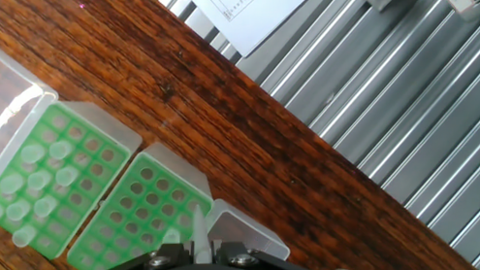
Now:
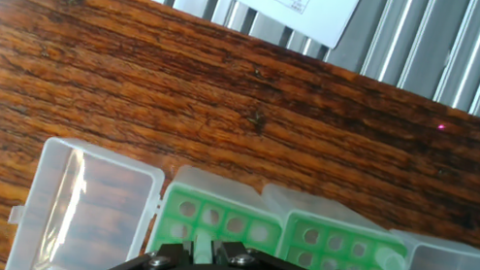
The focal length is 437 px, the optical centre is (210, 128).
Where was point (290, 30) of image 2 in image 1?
[217, 31]
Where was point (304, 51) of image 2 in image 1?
[222, 52]
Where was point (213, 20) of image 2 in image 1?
[160, 0]
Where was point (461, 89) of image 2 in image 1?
[331, 125]
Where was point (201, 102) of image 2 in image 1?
[128, 60]
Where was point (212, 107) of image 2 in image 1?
[136, 67]
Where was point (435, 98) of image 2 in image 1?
[310, 125]
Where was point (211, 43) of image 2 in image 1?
[152, 17]
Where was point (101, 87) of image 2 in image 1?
[52, 19]
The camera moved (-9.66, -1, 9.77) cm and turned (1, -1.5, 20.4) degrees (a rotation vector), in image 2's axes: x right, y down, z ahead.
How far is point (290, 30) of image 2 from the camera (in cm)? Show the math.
Same point in image 1: (217, 31)
Lens distortion: small
With the camera's turn undone = (217, 31) rotated by (-1, 1.5, -20.4) degrees = (195, 40)
Parallax in x = 195 − 290 = -95 px
Pixels from centre = 195 − 210 = -15 px
Depth = (focal length × move right − pixels from centre × move ahead) / parallax = (437 × (-9.66) − (-15) × 9.77) / (-95) = (-4221.42 − (-146.55)) / (-95) = -4074.87 / (-95) = 42.9 cm
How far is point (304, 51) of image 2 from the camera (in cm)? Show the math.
Same point in image 1: (222, 52)
Lens distortion: small
With the camera's turn undone = (222, 52) rotated by (-1, 1.5, -20.4) degrees = (207, 58)
Parallax in x = 207 − 304 = -97 px
Pixels from centre = 207 − 210 = -3 px
Depth = (focal length × move right − pixels from centre × move ahead) / parallax = (437 × (-9.66) − (-3) × 9.77) / (-97) = (-4221.42 − (-29.31)) / (-97) = -4192.11 / (-97) = 43.2 cm
